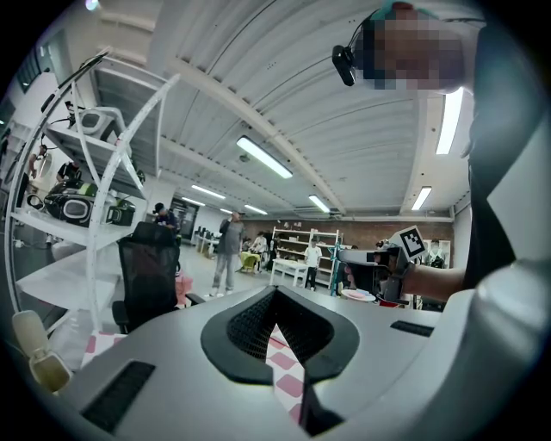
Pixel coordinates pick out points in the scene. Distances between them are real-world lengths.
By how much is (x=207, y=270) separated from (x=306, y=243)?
3.426m

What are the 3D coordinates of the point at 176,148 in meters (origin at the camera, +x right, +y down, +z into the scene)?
(-2.250, -1.672, 2.341)

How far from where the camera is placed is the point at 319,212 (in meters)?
4.734

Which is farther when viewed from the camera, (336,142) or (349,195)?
(349,195)

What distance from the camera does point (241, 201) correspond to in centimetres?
530.9

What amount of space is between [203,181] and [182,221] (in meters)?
2.219

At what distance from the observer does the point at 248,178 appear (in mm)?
3668

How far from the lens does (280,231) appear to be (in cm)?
520.8

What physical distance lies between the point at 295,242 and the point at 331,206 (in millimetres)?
1891

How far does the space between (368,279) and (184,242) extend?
656.9 centimetres

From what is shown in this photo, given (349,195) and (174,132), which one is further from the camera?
(349,195)

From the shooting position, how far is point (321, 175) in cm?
275.8

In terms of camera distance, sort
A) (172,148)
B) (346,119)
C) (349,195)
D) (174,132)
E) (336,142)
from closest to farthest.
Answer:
(346,119) → (336,142) → (174,132) → (172,148) → (349,195)

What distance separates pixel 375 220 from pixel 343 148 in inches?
120.79

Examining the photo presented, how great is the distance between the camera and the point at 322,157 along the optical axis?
86.33 inches

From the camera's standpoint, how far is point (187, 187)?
4588 mm

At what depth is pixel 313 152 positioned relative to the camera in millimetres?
2122

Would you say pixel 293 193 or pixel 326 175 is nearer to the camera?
pixel 326 175

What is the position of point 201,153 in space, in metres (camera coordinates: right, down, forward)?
(-1.754, -1.645, 2.726)

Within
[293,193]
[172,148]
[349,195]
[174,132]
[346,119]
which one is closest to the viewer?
[346,119]

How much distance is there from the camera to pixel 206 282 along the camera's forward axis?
8.523 ft

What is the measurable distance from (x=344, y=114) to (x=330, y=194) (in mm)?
2194

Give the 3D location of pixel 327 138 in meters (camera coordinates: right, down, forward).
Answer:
(0.839, -1.294, 1.741)
